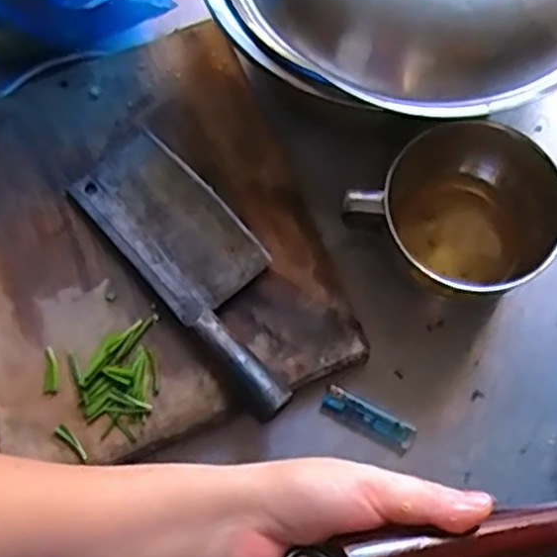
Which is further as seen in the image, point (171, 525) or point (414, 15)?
point (414, 15)

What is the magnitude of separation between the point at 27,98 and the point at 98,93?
68mm

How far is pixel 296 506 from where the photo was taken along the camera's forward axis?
0.327 m

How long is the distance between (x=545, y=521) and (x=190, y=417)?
0.320 metres

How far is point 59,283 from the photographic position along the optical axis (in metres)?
0.628

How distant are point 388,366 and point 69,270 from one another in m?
0.286

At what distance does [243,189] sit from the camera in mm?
656

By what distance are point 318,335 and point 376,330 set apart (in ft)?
0.196

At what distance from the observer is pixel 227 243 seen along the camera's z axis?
0.620 m

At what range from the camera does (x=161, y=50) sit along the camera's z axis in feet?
2.246

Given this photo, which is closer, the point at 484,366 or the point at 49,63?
the point at 484,366

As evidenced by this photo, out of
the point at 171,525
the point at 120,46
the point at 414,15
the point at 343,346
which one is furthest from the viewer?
the point at 120,46

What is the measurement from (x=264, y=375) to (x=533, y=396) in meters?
0.231

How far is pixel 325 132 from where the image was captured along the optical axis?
641 mm

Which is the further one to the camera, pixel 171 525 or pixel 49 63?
pixel 49 63

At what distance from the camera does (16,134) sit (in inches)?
26.48

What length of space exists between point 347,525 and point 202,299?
32.0 centimetres

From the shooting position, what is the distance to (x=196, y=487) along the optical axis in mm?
342

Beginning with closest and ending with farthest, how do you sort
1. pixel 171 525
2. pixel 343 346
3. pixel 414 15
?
pixel 171 525 < pixel 414 15 < pixel 343 346

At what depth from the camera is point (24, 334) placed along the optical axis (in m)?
0.613

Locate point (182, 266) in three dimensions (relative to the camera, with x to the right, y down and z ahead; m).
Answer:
(-0.081, -0.010, 0.622)

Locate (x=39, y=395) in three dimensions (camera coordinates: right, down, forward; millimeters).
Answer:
(-196, 96, 603)

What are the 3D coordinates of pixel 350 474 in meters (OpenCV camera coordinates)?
(0.033, 0.089, 0.333)
